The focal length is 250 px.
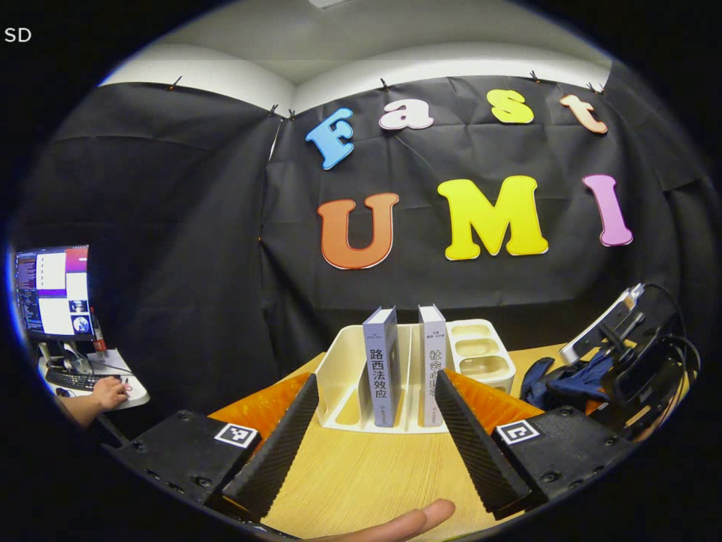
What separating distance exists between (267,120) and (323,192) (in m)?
0.775

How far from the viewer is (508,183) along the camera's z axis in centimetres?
64.4

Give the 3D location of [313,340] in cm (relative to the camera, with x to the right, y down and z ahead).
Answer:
(-18.6, 30.5, 87.5)

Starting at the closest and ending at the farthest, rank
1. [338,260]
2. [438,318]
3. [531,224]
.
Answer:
[438,318] → [531,224] → [338,260]

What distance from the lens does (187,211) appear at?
719mm

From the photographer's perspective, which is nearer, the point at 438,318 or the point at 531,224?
the point at 438,318

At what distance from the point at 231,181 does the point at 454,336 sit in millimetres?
1071

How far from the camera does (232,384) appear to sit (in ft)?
2.343

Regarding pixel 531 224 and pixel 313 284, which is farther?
pixel 313 284

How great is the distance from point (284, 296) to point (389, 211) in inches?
21.49

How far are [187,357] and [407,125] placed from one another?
1.312m

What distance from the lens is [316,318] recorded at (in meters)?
0.864

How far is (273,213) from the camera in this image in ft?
3.170

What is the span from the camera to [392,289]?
0.782 metres

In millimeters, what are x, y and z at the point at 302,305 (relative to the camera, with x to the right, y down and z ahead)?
(-225, 148, 885)

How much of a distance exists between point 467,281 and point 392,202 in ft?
1.307

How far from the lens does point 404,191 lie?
0.779 metres

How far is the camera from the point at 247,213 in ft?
3.043

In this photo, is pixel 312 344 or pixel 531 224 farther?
pixel 312 344

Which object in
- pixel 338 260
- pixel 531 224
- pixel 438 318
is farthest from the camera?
pixel 338 260

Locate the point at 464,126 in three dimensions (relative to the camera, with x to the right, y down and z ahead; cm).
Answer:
(39.1, -65.3, 70.5)

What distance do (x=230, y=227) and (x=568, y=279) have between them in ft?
4.110

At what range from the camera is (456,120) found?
71.8 cm
